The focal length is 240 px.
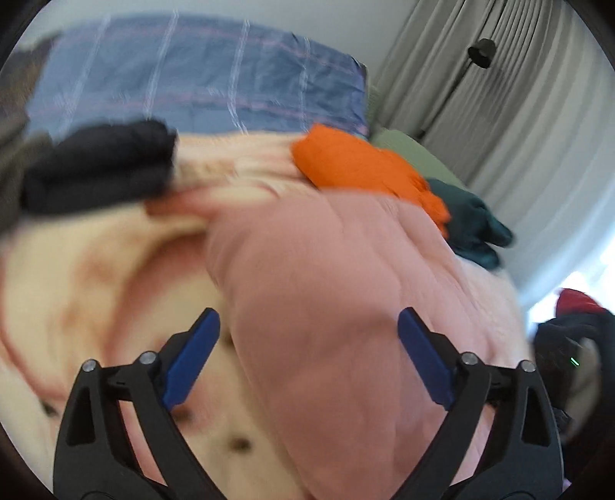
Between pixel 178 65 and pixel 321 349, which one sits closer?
pixel 321 349

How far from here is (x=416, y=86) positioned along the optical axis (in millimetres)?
1039

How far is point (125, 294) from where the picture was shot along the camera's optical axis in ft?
0.535

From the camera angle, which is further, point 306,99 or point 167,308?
point 306,99

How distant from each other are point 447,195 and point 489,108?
81.6 centimetres

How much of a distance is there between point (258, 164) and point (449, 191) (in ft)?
1.399

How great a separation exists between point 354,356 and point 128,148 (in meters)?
0.321

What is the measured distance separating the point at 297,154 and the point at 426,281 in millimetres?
434

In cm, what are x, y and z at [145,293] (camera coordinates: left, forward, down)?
(14.7, 17.4, 4.4)

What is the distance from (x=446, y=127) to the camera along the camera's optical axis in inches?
37.73

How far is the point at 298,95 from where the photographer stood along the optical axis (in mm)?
854

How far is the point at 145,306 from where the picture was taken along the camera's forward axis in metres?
0.166

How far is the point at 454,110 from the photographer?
35.19 inches

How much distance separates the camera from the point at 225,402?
14.1 cm

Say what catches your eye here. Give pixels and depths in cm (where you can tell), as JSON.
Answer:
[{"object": "black garment", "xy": [100, 169]}, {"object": "blue plaid sheet", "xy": [200, 77], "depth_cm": 63.1}, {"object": "folded pink quilted garment", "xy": [346, 292], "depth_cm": 12.5}]

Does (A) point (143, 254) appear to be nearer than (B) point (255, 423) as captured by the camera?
No

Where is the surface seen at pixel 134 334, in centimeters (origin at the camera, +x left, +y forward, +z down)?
(14.4, 14.6, 7.4)

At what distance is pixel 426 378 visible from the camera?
77mm
